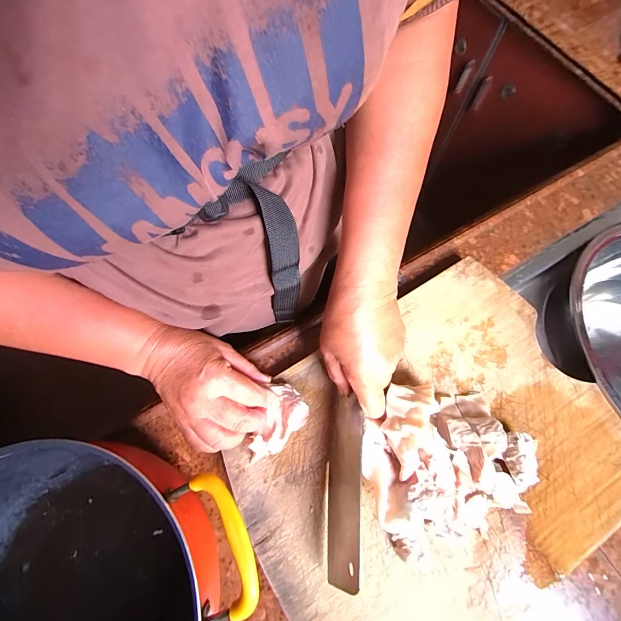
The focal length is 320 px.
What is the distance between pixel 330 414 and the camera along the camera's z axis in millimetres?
351

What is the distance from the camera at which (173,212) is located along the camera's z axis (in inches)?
6.55

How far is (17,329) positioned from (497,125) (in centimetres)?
101.6

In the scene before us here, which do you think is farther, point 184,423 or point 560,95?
point 560,95

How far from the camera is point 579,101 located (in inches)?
24.89

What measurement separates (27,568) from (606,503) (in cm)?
57.0

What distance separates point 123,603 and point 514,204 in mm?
647

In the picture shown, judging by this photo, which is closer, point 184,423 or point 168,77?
point 168,77

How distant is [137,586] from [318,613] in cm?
17.1

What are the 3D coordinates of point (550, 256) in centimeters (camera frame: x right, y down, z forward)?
(32.3, -7.3, 43.3)

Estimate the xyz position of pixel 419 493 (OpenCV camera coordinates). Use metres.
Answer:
(0.092, 0.153, 0.279)

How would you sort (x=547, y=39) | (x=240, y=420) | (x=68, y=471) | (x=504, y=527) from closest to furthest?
(x=240, y=420) < (x=504, y=527) < (x=68, y=471) < (x=547, y=39)

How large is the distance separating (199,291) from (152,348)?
8.3 centimetres

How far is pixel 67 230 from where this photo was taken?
0.482ft

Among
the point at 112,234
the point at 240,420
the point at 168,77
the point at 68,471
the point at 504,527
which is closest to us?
the point at 168,77

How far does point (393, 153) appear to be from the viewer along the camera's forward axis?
23.7cm

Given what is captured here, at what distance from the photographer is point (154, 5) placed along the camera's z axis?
0.108 m

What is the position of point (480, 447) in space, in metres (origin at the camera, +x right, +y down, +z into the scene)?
(0.161, 0.129, 0.312)

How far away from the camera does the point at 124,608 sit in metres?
0.309

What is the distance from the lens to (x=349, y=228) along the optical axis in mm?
257

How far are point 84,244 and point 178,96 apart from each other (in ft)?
0.275

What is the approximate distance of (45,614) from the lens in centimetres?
31.3

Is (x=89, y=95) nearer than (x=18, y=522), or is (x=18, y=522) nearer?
(x=89, y=95)
